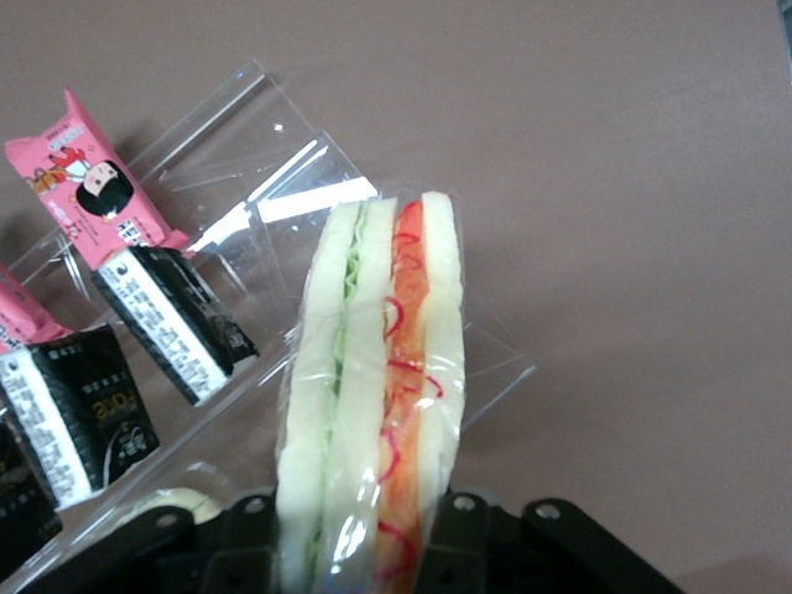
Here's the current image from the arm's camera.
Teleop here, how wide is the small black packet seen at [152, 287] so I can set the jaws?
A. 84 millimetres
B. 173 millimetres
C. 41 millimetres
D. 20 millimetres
C. 41 millimetres
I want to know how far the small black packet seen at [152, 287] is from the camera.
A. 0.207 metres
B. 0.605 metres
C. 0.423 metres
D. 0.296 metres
A. 0.207 metres
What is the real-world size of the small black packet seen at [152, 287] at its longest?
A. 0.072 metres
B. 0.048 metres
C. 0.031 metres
A. 0.072 metres
